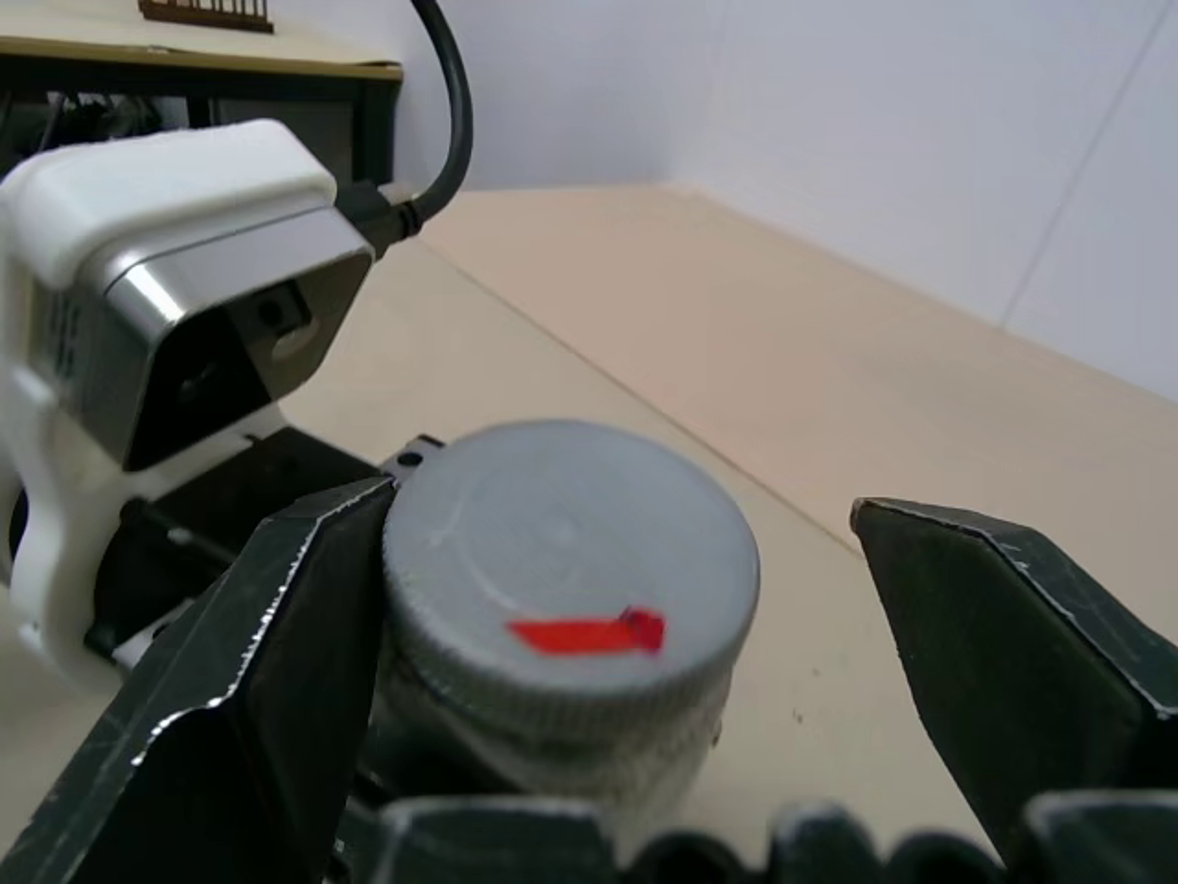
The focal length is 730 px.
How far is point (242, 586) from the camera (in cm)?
6.6
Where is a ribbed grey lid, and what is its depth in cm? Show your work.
Position in the image: (545, 520)
Edge pixels: (387, 581), (757, 581)
Size in the image = 757 - 387 = 370 px
True size ≈ 4.2 cm
Distance = focal length × true size / size in the image = 730 × 4.2 / 370 = 8.3 cm
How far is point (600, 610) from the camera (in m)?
0.08
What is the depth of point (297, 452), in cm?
15.3
